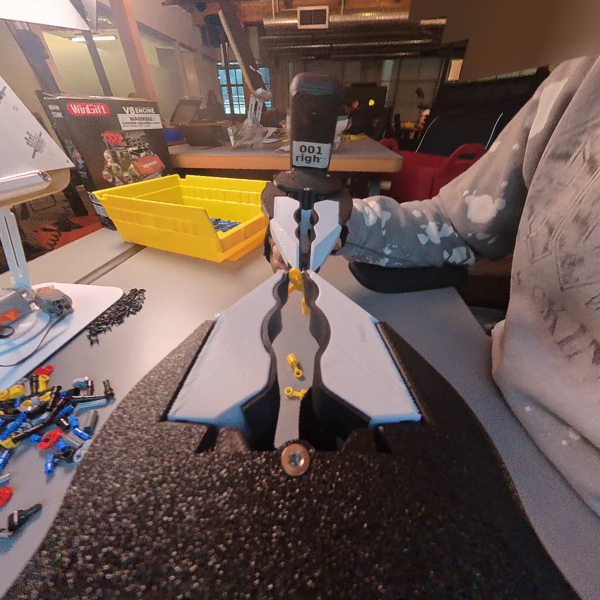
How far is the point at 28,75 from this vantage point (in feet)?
8.280

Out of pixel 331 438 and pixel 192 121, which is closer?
pixel 331 438

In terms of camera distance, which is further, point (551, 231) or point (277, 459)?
point (551, 231)

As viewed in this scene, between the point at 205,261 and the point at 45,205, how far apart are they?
1.878 metres

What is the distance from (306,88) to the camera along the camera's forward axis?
21.2cm

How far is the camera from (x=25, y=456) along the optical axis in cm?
20.0

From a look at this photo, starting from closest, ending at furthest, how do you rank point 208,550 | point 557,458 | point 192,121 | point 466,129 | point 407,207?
point 208,550, point 557,458, point 407,207, point 466,129, point 192,121

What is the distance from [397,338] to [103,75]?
2.565m

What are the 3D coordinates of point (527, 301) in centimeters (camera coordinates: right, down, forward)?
(22.3, 0.1, 24.7)

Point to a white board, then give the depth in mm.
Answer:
(89, 302), 361 mm

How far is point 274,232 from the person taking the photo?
0.704 ft

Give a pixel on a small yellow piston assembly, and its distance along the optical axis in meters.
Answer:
[296, 284], 0.158 meters

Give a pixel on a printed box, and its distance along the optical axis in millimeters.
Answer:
(107, 142), 532 millimeters

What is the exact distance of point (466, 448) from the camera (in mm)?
58

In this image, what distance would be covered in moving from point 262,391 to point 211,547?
33mm

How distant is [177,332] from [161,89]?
5.338 metres

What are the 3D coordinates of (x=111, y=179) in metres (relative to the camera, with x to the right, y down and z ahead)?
(-0.418, -0.268, 0.558)

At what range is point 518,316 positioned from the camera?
0.251 m

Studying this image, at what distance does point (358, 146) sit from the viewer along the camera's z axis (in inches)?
34.83

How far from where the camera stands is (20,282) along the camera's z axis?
34.7 cm
